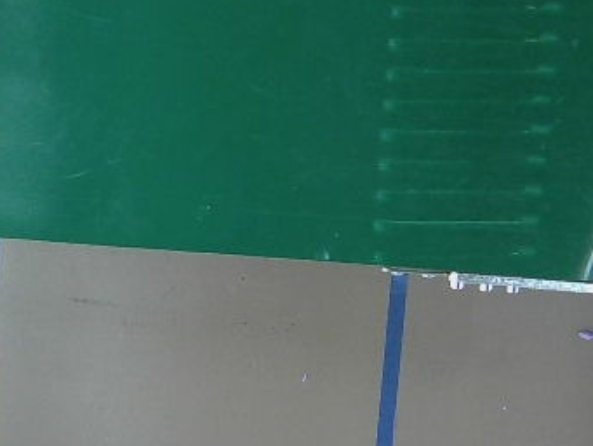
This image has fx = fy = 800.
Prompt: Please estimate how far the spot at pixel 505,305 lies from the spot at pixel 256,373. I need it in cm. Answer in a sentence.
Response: The distance of the spot at pixel 505,305 from the spot at pixel 256,373 is about 15.3 cm.

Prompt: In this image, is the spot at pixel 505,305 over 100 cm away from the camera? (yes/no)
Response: no

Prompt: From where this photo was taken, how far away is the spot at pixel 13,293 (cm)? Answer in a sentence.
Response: The camera's distance to the spot at pixel 13,293 comes out to 46.7 cm.

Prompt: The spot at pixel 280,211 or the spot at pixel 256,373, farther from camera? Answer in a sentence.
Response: Of the spot at pixel 280,211 and the spot at pixel 256,373, the camera is farther from the spot at pixel 256,373.

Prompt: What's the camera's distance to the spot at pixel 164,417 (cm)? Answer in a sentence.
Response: The spot at pixel 164,417 has a depth from the camera of 48.2 cm.

